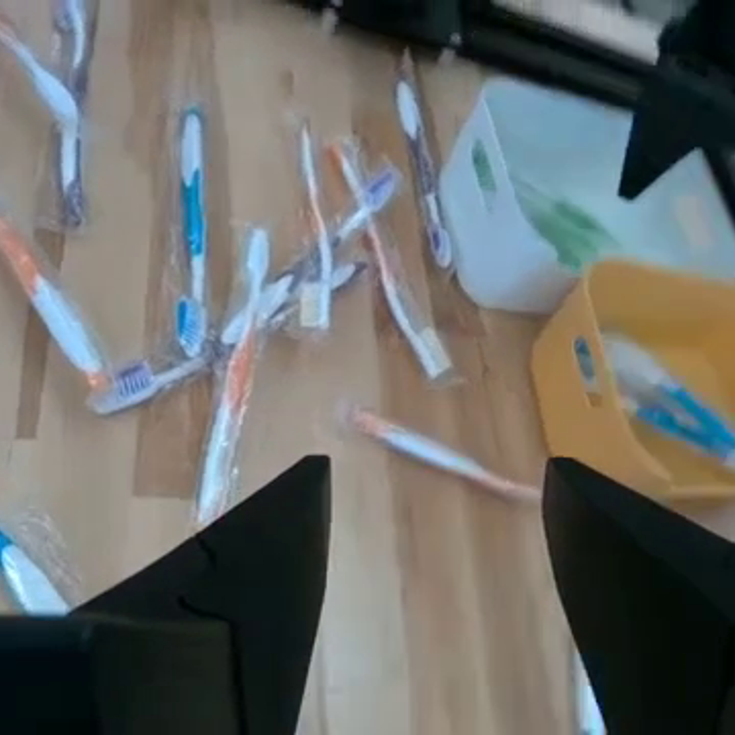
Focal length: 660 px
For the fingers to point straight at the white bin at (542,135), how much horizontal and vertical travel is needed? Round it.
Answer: right: 11 centimetres and up: 5 centimetres
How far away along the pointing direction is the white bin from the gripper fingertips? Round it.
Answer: approx. 43 centimetres
